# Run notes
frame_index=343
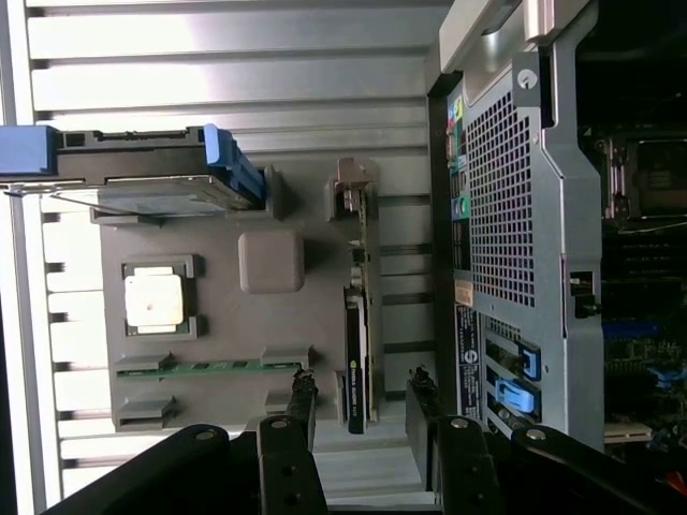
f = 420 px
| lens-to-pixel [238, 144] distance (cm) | 33.5 |
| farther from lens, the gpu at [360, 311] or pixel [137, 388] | pixel [137, 388] |
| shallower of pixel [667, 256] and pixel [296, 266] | pixel [296, 266] |
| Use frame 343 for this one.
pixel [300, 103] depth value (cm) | 33.5 |
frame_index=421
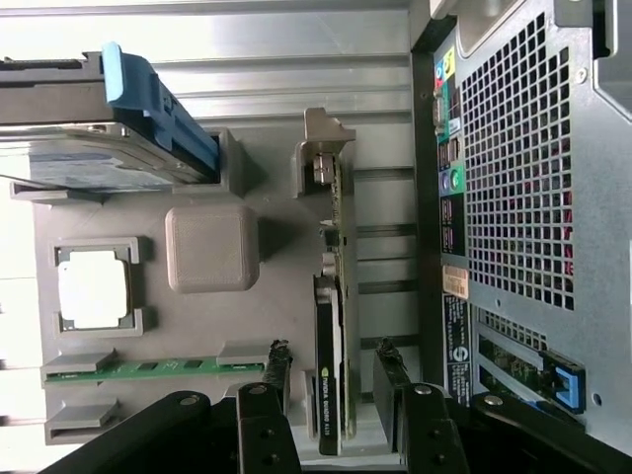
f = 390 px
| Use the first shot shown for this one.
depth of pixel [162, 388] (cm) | 33.2 |
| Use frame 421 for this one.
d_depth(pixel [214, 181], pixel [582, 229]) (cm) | 10.1 |
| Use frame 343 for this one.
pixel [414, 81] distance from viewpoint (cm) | 33.7 |
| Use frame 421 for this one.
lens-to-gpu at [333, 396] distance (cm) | 19.6 |
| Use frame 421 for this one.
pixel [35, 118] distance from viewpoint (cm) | 11.3 |
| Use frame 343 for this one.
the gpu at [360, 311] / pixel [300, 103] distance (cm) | 17.9 |
